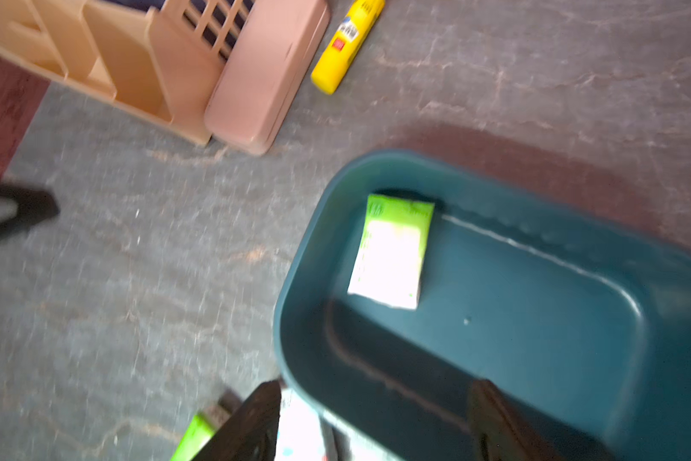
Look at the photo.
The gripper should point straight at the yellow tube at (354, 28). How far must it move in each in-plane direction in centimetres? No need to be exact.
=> left: 2; up: 13
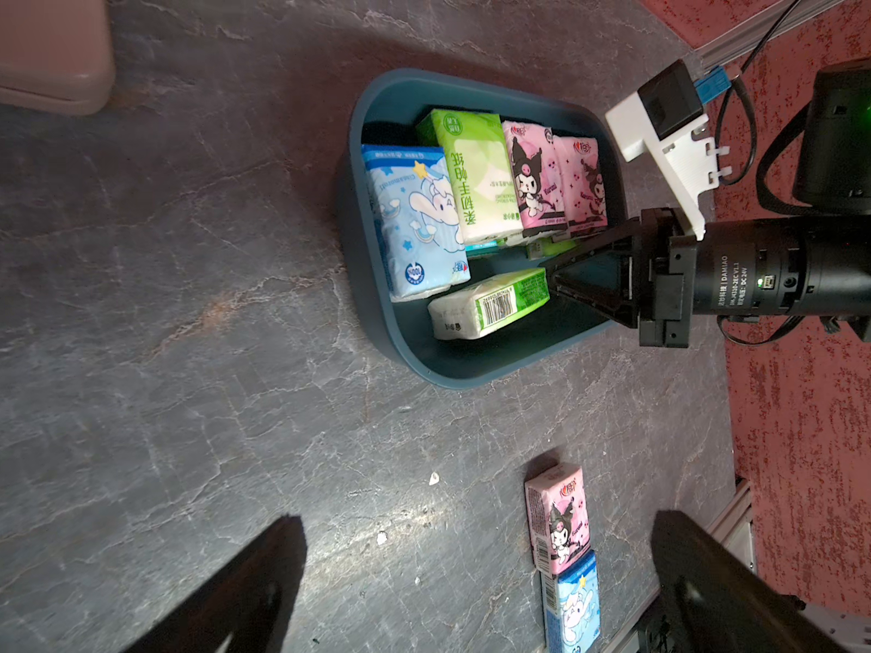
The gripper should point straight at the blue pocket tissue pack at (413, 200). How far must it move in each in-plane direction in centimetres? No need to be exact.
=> left: 3; up: 6
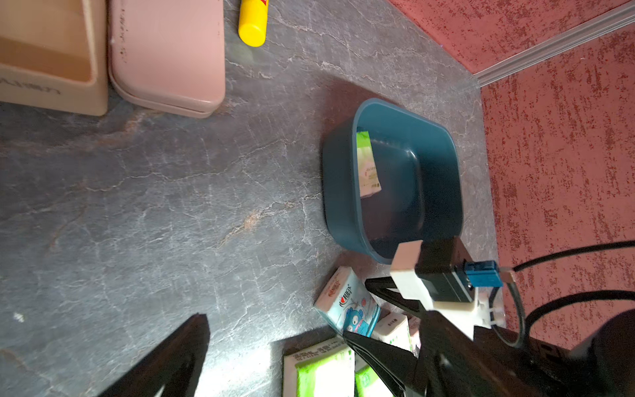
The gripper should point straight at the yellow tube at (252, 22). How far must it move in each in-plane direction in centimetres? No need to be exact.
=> left: 6; up: 13
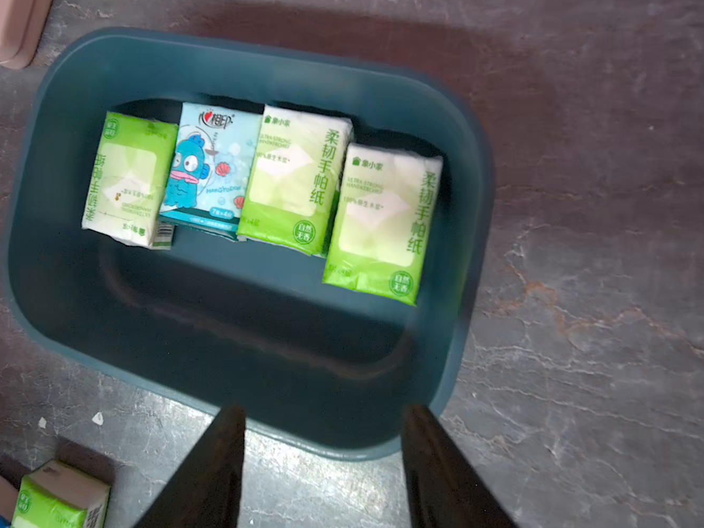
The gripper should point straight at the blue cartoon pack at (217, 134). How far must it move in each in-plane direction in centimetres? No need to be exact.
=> left: 6; up: 4
